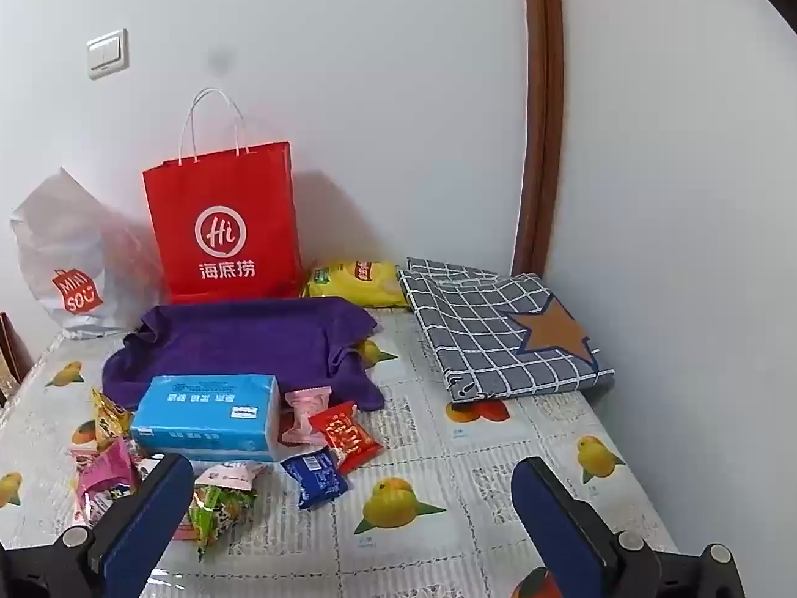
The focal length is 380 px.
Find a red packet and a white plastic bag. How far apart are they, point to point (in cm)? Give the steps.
Red packet: pixel (353, 443), depth ≈ 38.0 cm
White plastic bag: pixel (92, 269), depth ≈ 49.6 cm
Difference in the image plane ≈ 48.1 cm
Depth difference = 49.6 - 38.0 = 11.6 cm
Distance = sqrt(difference in the image plane^2 + depth difference^2) = sqrt(48.1^2 + 11.6^2) = 49.5 cm
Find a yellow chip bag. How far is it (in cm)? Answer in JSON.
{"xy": [367, 284], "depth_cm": 63.0}
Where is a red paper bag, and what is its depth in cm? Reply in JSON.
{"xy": [221, 211], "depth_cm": 51.2}
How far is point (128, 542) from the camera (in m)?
0.066
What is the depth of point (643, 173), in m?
0.361
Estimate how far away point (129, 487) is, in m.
0.291
